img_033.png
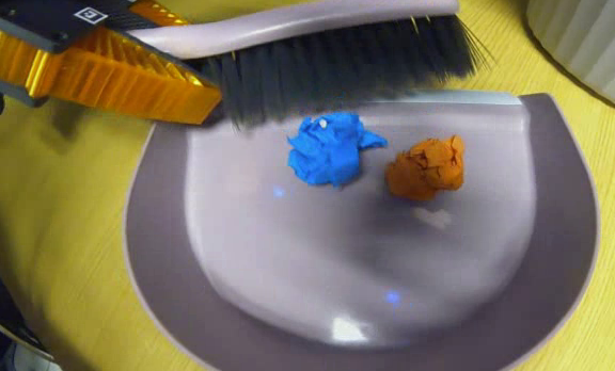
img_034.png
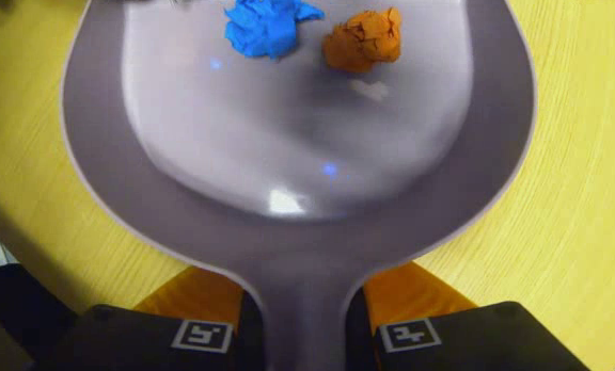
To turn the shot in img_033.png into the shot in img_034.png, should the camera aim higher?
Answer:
No.
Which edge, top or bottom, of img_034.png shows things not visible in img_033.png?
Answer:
Bottom.
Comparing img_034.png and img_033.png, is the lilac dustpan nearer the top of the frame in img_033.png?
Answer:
No.
